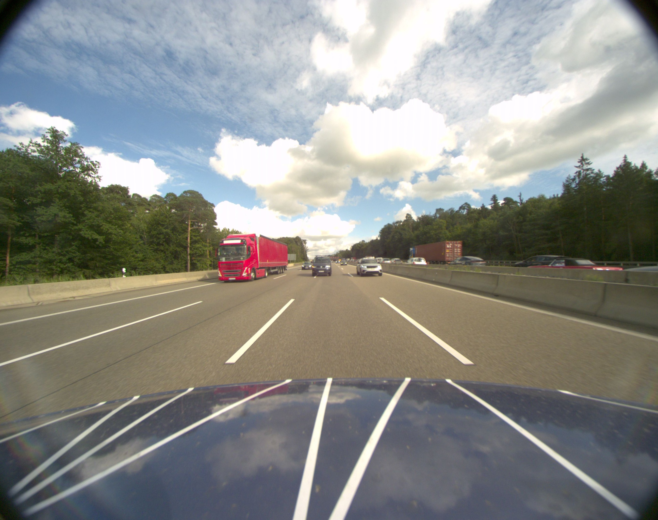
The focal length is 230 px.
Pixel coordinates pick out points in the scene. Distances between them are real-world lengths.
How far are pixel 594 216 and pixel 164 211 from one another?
292 ft

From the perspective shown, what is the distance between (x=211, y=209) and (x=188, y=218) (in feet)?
49.7

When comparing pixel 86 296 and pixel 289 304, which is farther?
pixel 86 296

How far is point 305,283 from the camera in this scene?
1705 centimetres

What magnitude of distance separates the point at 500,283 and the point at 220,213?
260ft

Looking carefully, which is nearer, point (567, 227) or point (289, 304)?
point (289, 304)

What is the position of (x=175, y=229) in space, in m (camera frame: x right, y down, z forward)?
(-38.17, -8.03, 56.95)

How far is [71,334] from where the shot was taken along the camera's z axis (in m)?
5.89

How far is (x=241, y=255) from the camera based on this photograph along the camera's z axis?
18.0 m

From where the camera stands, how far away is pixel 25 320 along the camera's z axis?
7.53 metres

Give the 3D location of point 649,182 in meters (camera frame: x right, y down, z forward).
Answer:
(52.35, -13.06, 37.85)

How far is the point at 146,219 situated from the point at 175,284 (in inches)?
1930

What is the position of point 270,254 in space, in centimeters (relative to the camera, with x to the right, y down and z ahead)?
(-627, -87, 2425)

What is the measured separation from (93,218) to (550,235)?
79627mm

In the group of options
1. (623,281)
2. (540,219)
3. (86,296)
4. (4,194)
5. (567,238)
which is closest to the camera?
(623,281)

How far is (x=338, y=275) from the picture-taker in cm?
2470

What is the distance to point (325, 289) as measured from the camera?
13.4 metres

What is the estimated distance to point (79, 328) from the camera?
20.9 ft

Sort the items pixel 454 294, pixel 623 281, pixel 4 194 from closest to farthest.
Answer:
1. pixel 623 281
2. pixel 454 294
3. pixel 4 194

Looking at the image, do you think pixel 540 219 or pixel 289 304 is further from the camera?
pixel 540 219

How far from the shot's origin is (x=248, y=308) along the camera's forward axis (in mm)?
8319

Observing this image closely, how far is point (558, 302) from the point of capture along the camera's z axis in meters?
6.51

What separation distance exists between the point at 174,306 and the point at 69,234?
120 ft
